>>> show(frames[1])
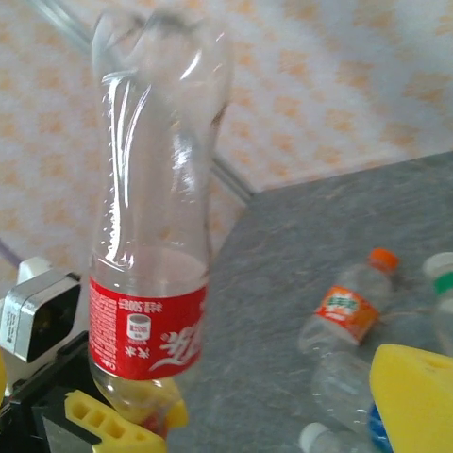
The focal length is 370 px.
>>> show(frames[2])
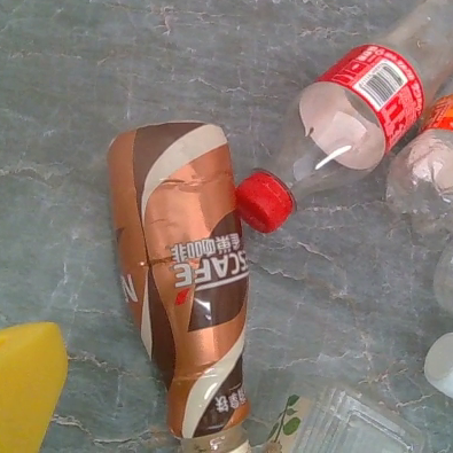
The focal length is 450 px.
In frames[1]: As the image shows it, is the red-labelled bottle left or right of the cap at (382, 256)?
left
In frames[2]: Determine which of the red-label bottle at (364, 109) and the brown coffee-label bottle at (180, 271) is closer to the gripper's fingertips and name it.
the brown coffee-label bottle
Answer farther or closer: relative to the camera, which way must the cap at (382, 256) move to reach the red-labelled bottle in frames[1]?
closer
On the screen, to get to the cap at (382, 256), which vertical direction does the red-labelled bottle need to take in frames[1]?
down
